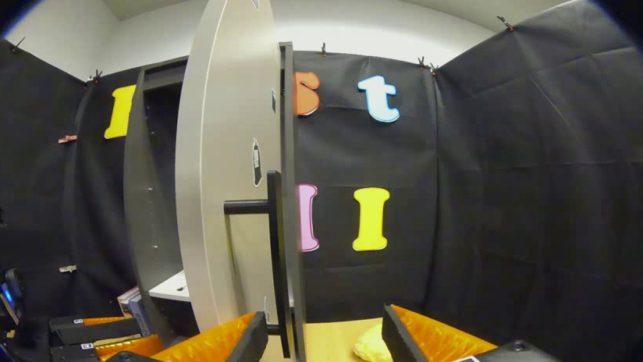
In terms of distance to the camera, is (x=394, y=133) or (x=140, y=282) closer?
(x=140, y=282)

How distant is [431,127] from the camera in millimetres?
1059

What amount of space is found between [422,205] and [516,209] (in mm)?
434

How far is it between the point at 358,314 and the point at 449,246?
1.738 ft

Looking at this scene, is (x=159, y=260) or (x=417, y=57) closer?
(x=159, y=260)

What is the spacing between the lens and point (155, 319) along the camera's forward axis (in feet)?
1.373

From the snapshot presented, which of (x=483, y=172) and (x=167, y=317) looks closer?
(x=167, y=317)

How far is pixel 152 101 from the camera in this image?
51.5 centimetres

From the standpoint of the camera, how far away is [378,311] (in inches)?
38.18

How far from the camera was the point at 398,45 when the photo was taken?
1.126 metres

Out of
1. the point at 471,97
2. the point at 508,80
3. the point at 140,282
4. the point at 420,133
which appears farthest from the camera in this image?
the point at 420,133

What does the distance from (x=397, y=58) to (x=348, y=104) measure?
454 millimetres

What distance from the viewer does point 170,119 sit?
617 mm

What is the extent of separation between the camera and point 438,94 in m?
1.053

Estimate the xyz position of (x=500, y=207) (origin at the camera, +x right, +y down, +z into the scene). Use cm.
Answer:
(64.1, 9.2, 72.3)

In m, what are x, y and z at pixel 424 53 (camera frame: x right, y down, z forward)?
(0.580, -0.825, 1.152)

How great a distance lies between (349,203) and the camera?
997 mm

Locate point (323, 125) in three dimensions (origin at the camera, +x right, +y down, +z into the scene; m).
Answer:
(0.009, -0.257, 1.004)

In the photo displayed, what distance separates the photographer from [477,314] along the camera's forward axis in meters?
0.709

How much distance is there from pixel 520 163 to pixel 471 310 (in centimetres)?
66.5

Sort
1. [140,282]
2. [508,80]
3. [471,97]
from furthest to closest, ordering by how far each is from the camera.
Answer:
1. [471,97]
2. [508,80]
3. [140,282]

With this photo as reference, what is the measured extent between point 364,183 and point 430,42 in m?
1.086

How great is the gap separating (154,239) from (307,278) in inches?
25.28
